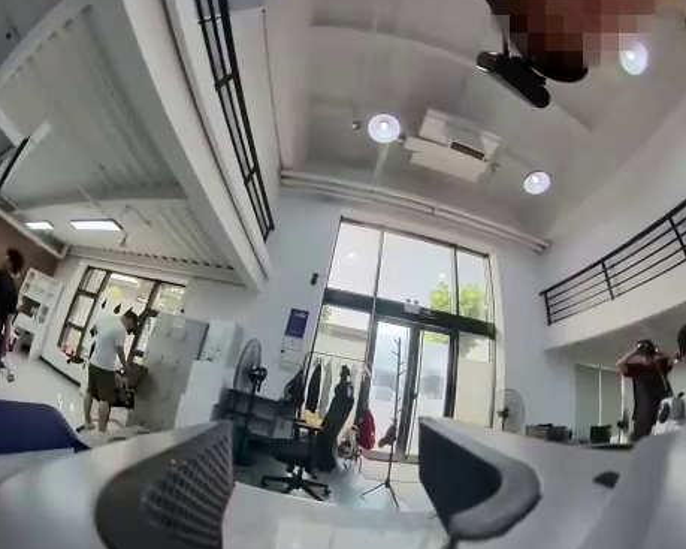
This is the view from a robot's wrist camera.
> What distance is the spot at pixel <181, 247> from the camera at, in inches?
Around 128.3 in
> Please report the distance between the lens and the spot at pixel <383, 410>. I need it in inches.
Around 129.1 in
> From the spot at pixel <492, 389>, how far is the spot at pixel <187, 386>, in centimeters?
Around 544.7 cm
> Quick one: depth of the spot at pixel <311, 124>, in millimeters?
Around 4355 mm
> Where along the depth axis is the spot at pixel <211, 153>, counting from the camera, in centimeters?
Around 174.4 cm
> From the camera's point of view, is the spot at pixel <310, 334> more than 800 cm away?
Nope
